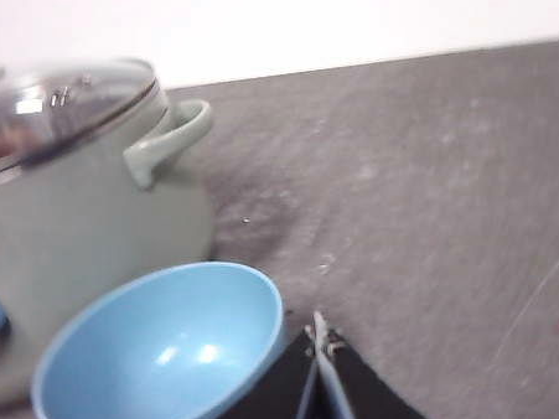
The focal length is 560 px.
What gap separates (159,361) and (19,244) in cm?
9.5

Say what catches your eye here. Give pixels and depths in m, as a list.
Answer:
- plate (162, 353): 0.317 m

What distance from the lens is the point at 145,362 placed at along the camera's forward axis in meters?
0.314

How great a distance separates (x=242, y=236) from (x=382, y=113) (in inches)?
9.72

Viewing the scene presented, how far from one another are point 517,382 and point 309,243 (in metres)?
0.194

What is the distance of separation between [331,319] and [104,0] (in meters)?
0.744

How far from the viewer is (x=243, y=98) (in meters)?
0.788

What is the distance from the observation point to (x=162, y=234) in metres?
0.344

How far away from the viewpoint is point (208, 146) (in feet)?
2.157

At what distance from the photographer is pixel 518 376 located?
0.862 feet

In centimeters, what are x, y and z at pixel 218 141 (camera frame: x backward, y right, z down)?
(-66.2, -7.0, -7.9)

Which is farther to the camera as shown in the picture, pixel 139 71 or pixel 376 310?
pixel 139 71

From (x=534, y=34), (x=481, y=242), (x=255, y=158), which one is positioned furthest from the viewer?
(x=534, y=34)

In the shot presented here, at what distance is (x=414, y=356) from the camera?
0.960 feet

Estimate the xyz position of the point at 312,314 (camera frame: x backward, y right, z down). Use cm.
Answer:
(-34.6, 2.1, 6.6)

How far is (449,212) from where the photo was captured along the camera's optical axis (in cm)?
40.5

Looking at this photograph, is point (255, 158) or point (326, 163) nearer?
point (326, 163)

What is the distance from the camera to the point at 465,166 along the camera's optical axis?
45.9cm
